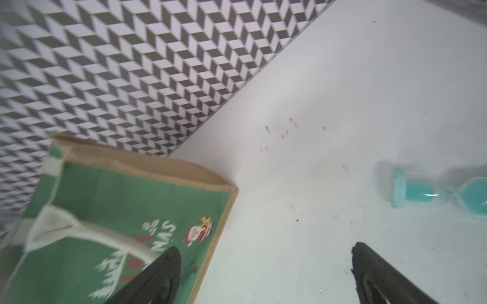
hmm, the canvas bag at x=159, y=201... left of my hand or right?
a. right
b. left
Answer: b
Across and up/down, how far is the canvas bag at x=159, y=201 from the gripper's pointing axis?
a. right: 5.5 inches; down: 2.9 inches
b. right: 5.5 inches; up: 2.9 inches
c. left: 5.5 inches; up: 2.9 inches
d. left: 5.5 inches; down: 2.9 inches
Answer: d
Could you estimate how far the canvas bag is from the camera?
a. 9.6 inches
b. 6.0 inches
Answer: a
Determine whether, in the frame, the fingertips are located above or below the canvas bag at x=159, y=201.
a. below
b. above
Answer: a
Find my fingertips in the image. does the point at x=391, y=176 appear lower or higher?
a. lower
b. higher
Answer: b
